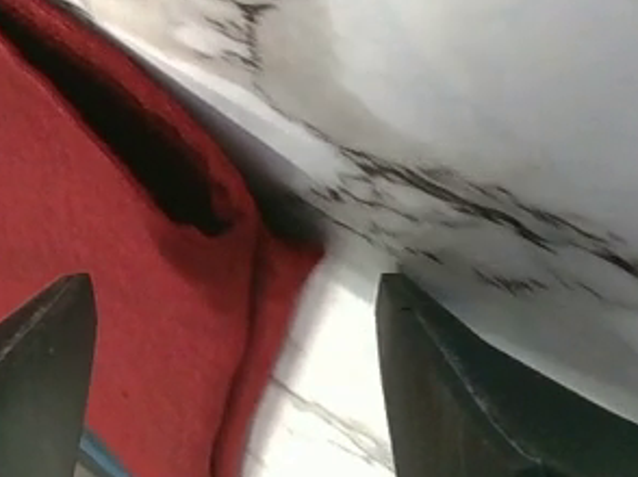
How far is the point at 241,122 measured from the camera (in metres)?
0.15

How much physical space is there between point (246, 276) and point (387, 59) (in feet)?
0.24

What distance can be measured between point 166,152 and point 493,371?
0.09 meters

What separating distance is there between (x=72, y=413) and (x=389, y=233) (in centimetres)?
5.8

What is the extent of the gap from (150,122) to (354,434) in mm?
95

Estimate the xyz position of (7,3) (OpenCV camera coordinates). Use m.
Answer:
(-0.063, -0.047, 0.166)

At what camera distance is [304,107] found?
0.13m

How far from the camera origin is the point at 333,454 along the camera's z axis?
0.23 m

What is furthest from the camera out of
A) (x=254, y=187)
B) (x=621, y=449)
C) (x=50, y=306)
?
(x=254, y=187)

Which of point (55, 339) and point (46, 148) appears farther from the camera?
point (46, 148)

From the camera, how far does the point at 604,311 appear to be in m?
0.12

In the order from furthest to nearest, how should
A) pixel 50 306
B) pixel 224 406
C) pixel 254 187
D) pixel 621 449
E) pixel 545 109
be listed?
1. pixel 224 406
2. pixel 254 187
3. pixel 50 306
4. pixel 545 109
5. pixel 621 449

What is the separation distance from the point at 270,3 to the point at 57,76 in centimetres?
7.5

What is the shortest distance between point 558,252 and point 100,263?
5.65 inches

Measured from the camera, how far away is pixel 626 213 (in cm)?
10.5

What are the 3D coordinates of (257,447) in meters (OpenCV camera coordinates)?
(-0.020, 0.067, 0.277)

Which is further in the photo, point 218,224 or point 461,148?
point 218,224

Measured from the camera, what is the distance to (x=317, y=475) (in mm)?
256

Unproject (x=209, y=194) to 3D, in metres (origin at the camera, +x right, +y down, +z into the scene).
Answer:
(-0.022, -0.009, 0.166)

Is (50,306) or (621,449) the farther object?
(50,306)

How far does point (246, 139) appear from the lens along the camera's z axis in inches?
5.85

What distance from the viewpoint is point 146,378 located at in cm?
26.6

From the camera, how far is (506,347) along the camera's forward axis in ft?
0.47
